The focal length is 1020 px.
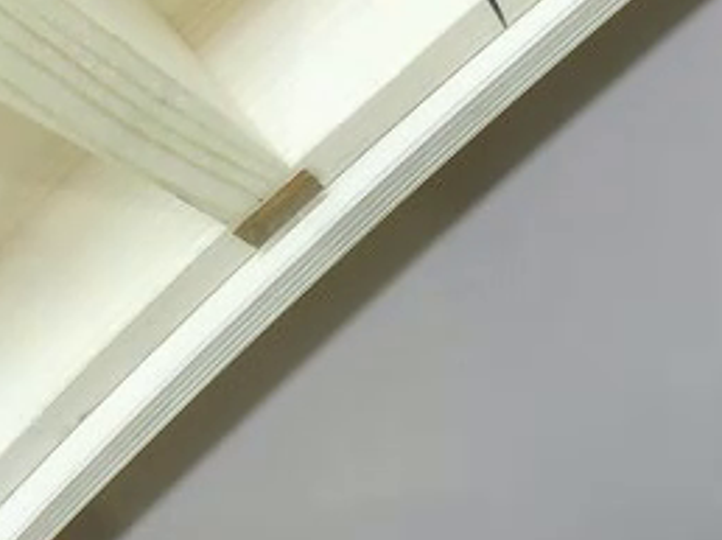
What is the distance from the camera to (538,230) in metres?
0.254

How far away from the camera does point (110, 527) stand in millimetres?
279

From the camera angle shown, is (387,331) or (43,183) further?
(387,331)

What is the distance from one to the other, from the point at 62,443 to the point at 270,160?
0.083 metres

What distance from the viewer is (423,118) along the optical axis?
213mm

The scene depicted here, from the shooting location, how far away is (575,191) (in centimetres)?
25.3

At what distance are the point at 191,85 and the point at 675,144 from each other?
13.0cm

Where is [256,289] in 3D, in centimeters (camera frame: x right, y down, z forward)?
(-2.3, 0.4, 21.8)

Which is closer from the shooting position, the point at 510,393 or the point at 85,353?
the point at 85,353

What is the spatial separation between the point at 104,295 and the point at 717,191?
14.7 centimetres

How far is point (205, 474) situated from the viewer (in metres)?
0.272

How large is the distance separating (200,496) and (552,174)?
0.419 feet

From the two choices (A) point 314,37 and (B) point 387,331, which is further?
(B) point 387,331

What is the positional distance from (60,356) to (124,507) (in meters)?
0.078

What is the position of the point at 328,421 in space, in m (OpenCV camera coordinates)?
(-0.009, 0.039, 0.263)

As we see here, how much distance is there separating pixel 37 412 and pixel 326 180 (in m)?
0.081

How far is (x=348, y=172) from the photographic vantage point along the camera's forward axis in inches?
8.48

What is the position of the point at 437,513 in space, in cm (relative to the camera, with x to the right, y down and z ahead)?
(1.9, 6.0, 24.7)

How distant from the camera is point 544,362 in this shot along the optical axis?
24.6 cm

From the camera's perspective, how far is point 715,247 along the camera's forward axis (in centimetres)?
23.8

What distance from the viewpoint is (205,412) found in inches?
10.83
